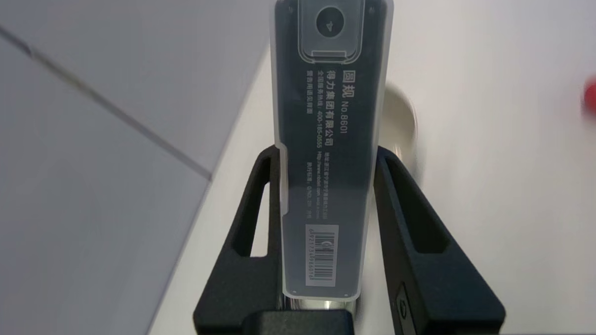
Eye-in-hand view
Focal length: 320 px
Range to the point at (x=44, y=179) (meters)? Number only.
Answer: 0.246
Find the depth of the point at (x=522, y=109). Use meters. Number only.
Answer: 0.297
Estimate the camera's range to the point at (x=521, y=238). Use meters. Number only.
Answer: 0.258
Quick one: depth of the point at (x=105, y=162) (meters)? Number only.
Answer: 0.285
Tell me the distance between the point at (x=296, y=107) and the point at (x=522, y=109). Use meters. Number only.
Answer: 0.289
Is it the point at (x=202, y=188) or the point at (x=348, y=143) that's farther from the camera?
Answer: point at (x=202, y=188)
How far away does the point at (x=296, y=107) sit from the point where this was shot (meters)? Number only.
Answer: 0.103
